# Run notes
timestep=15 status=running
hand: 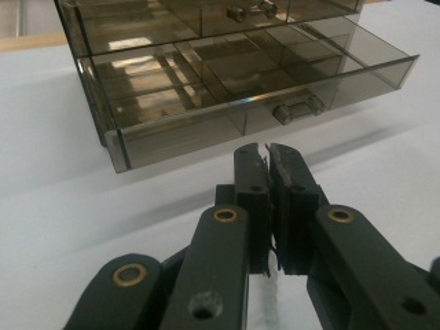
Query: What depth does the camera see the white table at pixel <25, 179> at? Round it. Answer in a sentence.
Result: Measured from the camera, the white table at pixel <25, 179> is 20 cm away.
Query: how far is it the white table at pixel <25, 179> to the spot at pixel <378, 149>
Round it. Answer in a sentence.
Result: The distance of the white table at pixel <25, 179> from the spot at pixel <378, 149> is about 26 cm.
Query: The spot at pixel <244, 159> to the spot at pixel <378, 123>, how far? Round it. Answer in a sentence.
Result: The Euclidean distance from the spot at pixel <244, 159> to the spot at pixel <378, 123> measures 21 cm.
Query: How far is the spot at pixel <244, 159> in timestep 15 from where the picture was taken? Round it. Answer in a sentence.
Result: The camera is separated from the spot at pixel <244, 159> in timestep 15 by 10 cm.
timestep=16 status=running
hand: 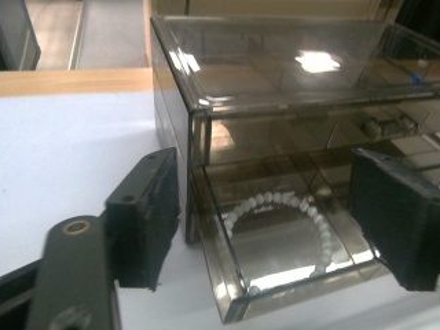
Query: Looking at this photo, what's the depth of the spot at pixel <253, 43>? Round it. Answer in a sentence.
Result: In camera coordinates, the spot at pixel <253, 43> has a depth of 21 cm.
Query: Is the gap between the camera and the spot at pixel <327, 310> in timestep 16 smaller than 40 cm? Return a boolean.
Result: True
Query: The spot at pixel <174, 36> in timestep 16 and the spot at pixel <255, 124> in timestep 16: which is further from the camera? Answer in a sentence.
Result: Of the spot at pixel <174, 36> in timestep 16 and the spot at pixel <255, 124> in timestep 16, the one with the larger depth is the spot at pixel <174, 36> in timestep 16.
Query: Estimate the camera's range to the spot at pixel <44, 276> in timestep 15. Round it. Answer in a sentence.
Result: Measured from the camera, the spot at pixel <44, 276> in timestep 15 is 16 cm away.
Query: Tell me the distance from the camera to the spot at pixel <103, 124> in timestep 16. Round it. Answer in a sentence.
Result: The distance between the camera and the spot at pixel <103, 124> in timestep 16 comes out to 29 cm.
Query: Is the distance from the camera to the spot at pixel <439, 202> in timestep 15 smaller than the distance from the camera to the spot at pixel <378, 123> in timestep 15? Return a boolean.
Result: True
